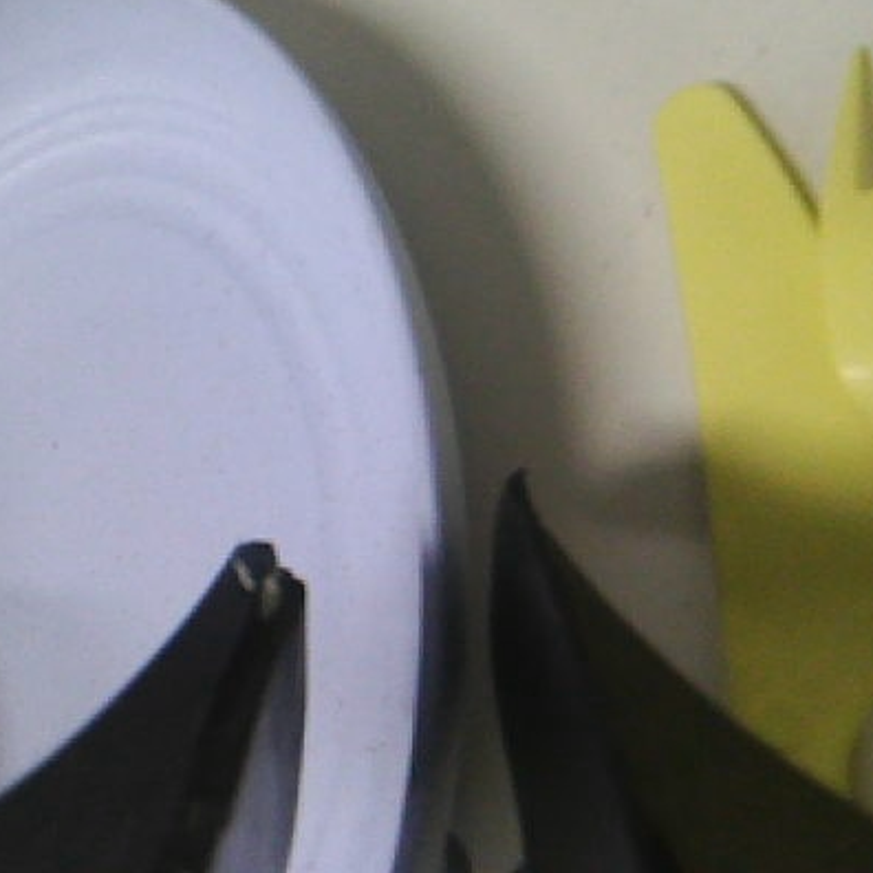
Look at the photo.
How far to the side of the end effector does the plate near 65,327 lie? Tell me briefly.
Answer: It comes to 6.3 centimetres left.
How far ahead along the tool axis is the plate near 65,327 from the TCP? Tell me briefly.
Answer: About 9.8 centimetres along the axis.
